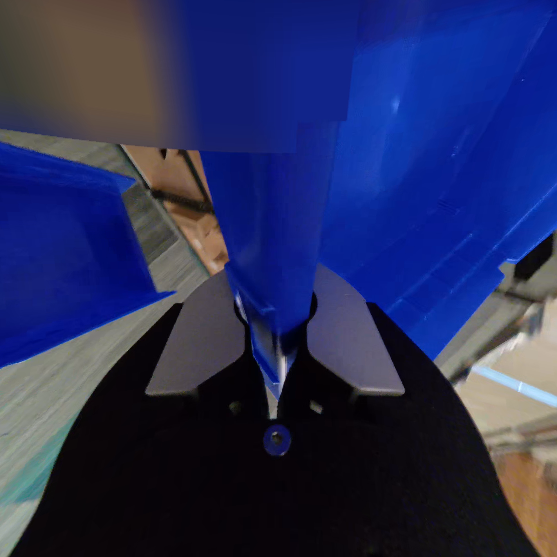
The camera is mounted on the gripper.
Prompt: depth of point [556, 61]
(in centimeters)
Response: 17.8 cm

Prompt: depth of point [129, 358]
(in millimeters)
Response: 71 mm

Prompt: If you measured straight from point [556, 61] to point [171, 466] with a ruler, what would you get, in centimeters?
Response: 33.5 cm

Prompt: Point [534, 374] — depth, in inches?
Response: 69.3 in

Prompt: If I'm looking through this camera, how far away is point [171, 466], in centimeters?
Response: 4.5 cm

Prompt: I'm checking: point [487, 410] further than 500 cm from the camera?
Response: no

